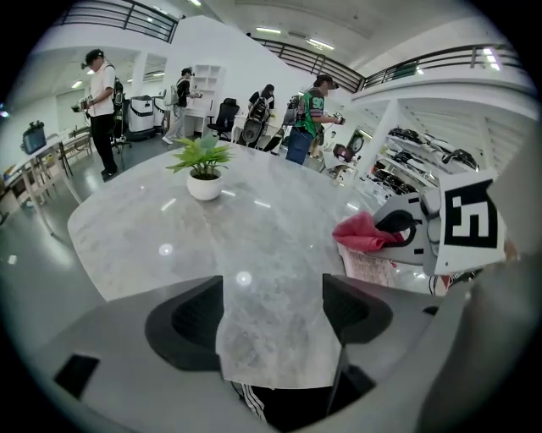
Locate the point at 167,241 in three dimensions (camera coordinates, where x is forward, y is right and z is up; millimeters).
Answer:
(129, -131, -32)

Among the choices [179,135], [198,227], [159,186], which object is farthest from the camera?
[179,135]

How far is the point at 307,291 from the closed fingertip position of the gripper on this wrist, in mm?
62

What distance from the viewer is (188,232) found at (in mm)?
150

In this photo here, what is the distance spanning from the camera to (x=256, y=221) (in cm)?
20.7

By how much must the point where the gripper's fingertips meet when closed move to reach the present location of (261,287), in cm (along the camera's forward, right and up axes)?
(2.1, -2.2, -2.7)

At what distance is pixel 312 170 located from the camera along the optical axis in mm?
597

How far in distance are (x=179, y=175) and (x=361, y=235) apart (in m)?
0.36

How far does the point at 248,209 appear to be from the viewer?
0.22 m

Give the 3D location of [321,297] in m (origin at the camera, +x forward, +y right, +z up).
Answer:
(0.140, 0.060, -0.104)

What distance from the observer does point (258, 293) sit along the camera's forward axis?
124mm

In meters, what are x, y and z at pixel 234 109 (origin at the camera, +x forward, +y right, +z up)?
(2.470, -0.948, 2.538)

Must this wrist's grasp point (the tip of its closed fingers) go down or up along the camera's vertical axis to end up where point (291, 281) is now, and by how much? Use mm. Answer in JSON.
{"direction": "down", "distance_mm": 28}

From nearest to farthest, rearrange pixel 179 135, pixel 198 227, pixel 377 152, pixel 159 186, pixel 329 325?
1. pixel 329 325
2. pixel 198 227
3. pixel 159 186
4. pixel 377 152
5. pixel 179 135

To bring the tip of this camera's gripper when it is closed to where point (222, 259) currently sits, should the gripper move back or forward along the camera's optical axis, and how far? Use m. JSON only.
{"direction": "forward", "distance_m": 0.031}

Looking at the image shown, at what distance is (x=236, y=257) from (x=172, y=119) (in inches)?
158.34

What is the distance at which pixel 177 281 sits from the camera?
10.4 centimetres

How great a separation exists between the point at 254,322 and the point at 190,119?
3.92 metres

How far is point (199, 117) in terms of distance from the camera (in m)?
2.49

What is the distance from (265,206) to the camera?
0.802ft

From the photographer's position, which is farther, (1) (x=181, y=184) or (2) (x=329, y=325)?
(1) (x=181, y=184)

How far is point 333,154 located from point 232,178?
7.046 ft

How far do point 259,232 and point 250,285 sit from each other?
0.267 ft

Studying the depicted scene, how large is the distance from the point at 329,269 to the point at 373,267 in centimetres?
8.7

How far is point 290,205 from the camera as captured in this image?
280 mm

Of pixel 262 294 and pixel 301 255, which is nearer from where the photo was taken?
pixel 262 294

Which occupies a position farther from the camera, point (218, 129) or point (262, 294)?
point (218, 129)
